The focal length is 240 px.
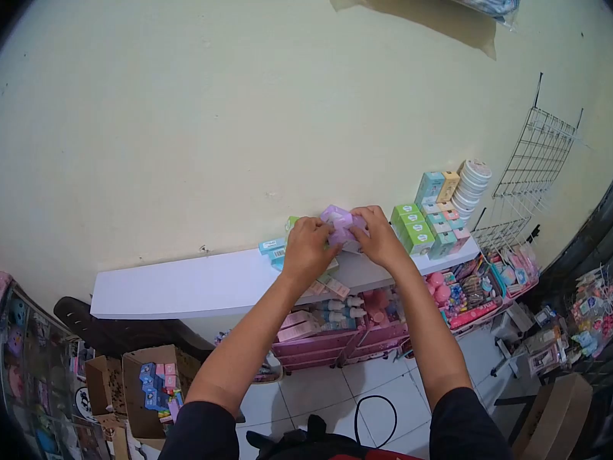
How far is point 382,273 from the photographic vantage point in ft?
1.728

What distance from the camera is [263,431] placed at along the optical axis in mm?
975

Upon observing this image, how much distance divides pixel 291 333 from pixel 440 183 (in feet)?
1.789

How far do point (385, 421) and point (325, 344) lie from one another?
0.969 metres

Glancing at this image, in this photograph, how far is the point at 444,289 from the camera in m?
0.654

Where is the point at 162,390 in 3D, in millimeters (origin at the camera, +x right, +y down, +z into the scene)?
(-659, 721, 725)

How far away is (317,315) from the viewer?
0.662 metres

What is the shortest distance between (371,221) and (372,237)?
3.2cm

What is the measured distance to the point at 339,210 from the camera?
0.519m

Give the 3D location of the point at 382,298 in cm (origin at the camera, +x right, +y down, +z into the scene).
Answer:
(23.2, 21.2, 67.8)

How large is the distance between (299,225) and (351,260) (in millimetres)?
159

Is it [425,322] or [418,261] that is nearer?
[425,322]

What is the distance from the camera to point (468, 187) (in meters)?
0.474

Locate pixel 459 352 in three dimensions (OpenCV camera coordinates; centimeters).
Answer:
(25.4, 21.0, 29.6)

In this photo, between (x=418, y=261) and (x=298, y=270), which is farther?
(x=418, y=261)

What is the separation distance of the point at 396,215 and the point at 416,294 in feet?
0.822

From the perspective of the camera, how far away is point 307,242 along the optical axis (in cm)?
42.2

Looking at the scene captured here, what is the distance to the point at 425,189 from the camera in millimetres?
499

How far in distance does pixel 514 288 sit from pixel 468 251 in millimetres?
704

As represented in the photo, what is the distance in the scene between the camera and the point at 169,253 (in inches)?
22.20
